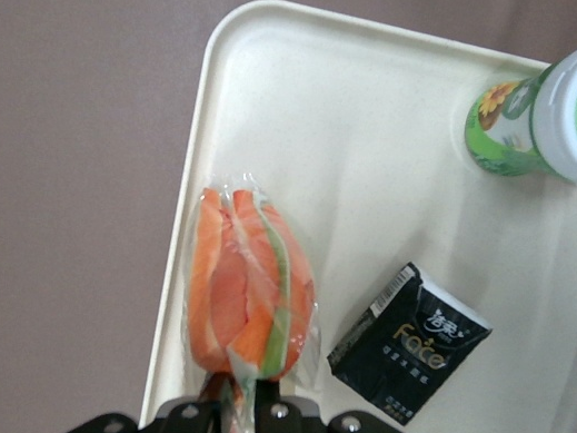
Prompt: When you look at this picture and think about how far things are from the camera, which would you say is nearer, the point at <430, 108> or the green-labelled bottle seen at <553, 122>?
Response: The green-labelled bottle seen at <553, 122>

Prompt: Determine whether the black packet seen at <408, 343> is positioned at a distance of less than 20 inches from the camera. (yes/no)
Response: Yes

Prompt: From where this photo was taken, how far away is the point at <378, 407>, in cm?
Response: About 23.0 centimeters

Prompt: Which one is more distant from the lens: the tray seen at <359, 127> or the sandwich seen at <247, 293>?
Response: The tray

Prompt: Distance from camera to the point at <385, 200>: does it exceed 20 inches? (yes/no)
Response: No

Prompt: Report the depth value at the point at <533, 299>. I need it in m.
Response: About 0.253 meters

